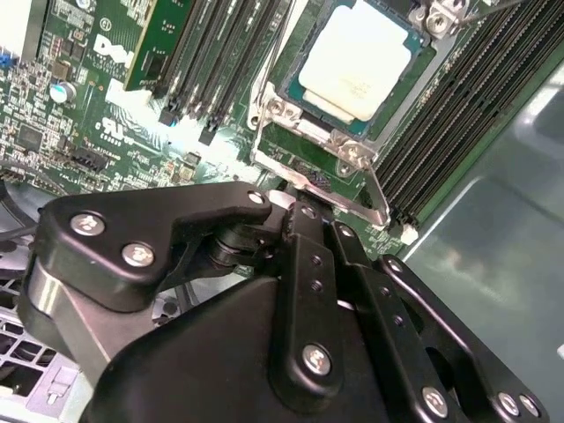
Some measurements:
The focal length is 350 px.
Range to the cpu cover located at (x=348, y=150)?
Approximately 18 centimetres.

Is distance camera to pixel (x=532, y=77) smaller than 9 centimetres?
nope

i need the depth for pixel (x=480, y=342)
Roughly 10 centimetres.

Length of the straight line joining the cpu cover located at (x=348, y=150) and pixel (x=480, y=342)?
That's roughly 11 centimetres.

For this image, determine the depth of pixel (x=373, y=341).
8 centimetres from the camera.

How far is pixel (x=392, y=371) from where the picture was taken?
7 centimetres or so.

